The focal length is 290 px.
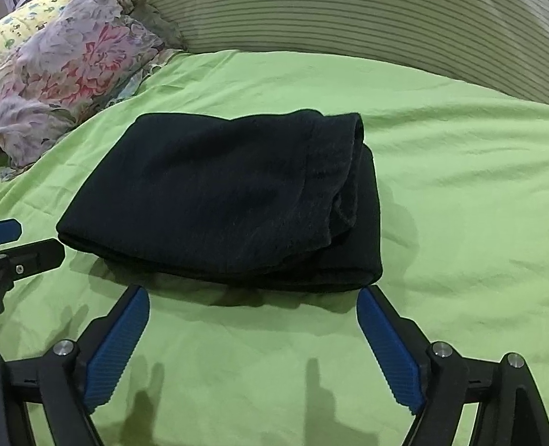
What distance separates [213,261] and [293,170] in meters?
0.081

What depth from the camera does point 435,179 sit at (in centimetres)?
24.5

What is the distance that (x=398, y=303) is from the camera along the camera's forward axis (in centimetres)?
18.4

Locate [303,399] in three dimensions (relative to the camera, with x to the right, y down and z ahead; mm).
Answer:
(20, 110, 157)

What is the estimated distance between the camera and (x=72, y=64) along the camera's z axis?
360mm

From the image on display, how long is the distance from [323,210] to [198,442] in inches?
6.59

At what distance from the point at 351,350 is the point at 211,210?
133 mm

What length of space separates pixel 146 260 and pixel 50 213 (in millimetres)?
217

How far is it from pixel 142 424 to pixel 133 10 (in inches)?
26.32

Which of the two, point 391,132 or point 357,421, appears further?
point 391,132

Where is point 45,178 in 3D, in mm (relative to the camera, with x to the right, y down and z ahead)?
(-337, -63, 330)

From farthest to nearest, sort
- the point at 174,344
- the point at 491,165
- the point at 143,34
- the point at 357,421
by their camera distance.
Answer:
the point at 143,34 → the point at 491,165 → the point at 174,344 → the point at 357,421

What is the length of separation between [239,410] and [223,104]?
1.119 ft

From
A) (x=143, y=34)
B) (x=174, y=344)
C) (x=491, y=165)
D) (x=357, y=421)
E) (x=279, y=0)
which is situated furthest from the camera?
(x=143, y=34)

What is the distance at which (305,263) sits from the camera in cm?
17.9

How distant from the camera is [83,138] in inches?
14.59

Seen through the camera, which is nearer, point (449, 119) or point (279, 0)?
point (449, 119)

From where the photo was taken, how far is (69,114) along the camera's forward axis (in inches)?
15.24

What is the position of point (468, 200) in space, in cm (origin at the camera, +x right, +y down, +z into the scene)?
(18.0, -1.8, 22.5)

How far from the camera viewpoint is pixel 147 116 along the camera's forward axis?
0.262m

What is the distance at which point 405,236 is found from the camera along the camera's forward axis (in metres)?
0.216

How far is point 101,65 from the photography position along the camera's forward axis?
396 millimetres
